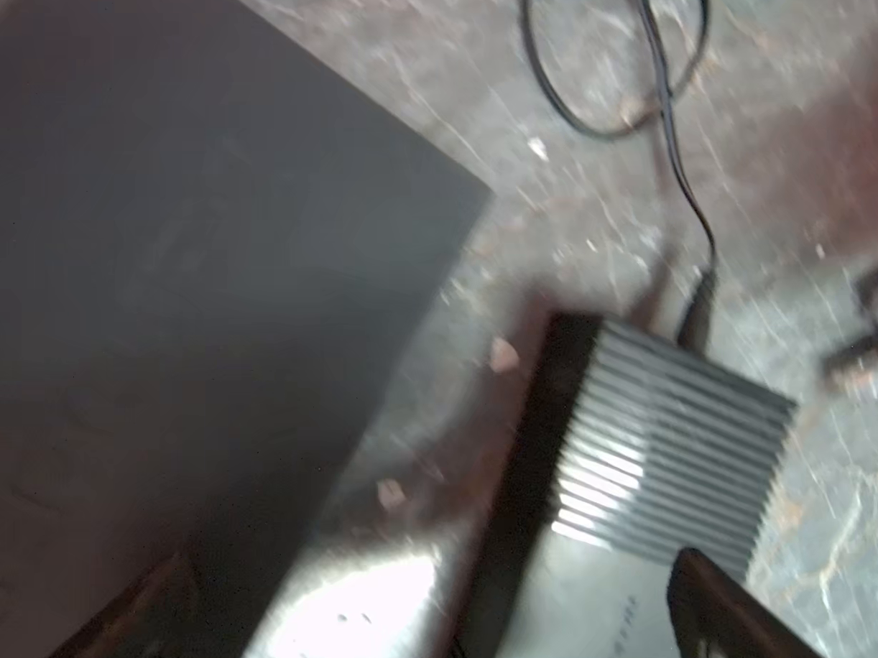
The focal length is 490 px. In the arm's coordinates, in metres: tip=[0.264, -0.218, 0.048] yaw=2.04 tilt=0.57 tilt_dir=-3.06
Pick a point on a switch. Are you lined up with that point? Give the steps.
Switch: at (634, 472)
Going straight down, the gripper lands at: (390, 508)
Error right in the picture: about 0.058 m
Error up in the picture: about 0.012 m
Picture right, in the arm's axes = (cos(yaw), sin(yaw)) = (cos(2.04), sin(2.04)) = (-0.452, 0.892)
Picture up, in the arm's axes = (-sin(yaw), cos(yaw)) = (-0.892, -0.452)
Move = error right * picture right + error up * picture up = 0.058 * (-0.452, 0.892) + 0.012 * (-0.892, -0.452) = (-0.037, 0.046) m
New position = tip + move = (0.264, -0.218) + (-0.037, 0.046) = (0.227, -0.172) m
Distance to move = sqrt((-0.037)^2 + 0.046^2) = 0.059 m
Lined up (within 0.02 m)? 0.059 >= 0.02, so no
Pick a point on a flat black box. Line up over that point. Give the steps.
Flat black box: at (82, 249)
Going straight down, the gripper lands at: (390, 508)
Error right in the picture: about -0.067 m
Error up in the picture: about 0.061 m
Picture right, in the arm's axes = (cos(yaw), sin(yaw)) = (cos(2.04), sin(2.04)) = (-0.452, 0.892)
Picture up, in the arm's axes = (-sin(yaw), cos(yaw)) = (-0.892, -0.452)
Move = error right * picture right + error up * picture up = -0.067 * (-0.452, 0.892) + 0.061 * (-0.892, -0.452) = (-0.024, -0.087) m
New position = tip + move = (0.264, -0.218) + (-0.024, -0.087) = (0.240, -0.305) m
Distance to move = sqrt((-0.024)^2 + (-0.087)^2) = 0.090 m
Lined up before the move (within 0.02 m)? 0.090 >= 0.02, so no
